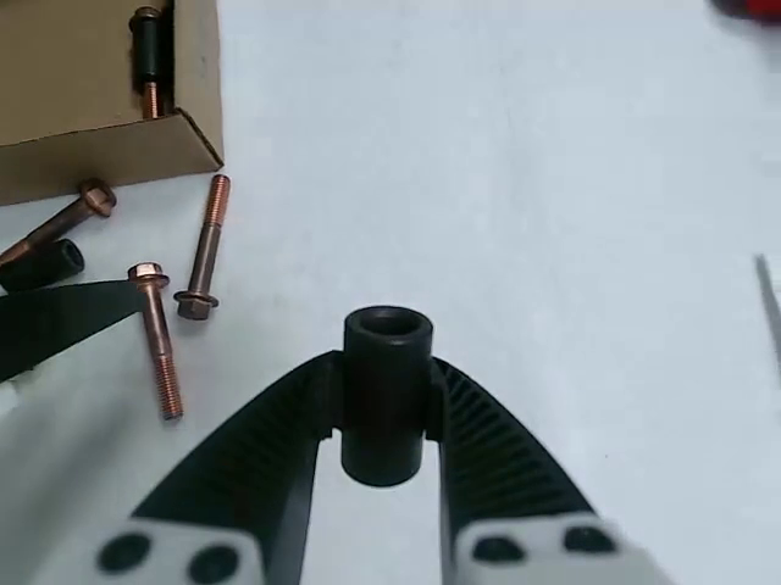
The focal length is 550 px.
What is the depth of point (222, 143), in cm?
29.3
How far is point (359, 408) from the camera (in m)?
0.13
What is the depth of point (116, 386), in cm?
26.2
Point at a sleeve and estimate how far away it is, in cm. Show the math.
Pixel: (386, 396)
Edge pixels: (382, 487), (391, 306)
Size in pixels = √((391 - 382)² + (487 - 306)²) = 181 px
Physical size ≈ 4.4 cm
Depth = focal length × physical size / size in pixels = 550 × 4.4 / 181 = 13.4 cm
